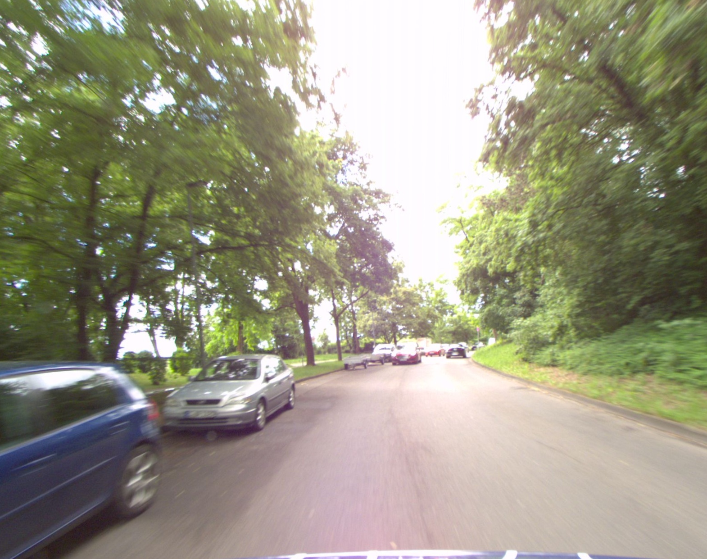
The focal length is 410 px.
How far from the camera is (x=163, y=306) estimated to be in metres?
16.5

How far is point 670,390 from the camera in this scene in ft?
25.2

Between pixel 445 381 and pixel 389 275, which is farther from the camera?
pixel 389 275

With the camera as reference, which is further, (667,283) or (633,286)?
(633,286)

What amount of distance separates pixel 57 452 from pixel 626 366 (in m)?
11.0

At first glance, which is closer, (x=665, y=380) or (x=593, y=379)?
(x=665, y=380)

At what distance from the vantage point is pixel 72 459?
305 cm

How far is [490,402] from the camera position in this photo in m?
10.2

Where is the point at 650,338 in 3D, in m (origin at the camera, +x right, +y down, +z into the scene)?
(7.68, 1.51, 10.09)

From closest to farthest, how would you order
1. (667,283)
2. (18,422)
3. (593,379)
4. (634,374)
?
(18,422), (634,374), (593,379), (667,283)

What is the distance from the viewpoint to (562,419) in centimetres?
754

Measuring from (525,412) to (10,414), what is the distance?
8693 millimetres

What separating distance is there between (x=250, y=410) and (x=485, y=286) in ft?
98.0

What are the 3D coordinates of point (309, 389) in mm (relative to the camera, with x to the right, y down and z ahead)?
(-1652, 4223, 15427)

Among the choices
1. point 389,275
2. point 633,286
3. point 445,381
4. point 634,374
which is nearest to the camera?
point 634,374

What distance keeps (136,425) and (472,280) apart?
32.1m

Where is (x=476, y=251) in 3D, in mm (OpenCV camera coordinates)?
(10332, -2228, 34498)

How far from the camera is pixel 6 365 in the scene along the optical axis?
1678 centimetres

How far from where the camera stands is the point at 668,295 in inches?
477

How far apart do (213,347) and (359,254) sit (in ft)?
108

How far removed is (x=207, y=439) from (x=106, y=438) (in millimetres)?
4248

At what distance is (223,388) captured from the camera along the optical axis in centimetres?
784

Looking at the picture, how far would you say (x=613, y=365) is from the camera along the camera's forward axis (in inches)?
393
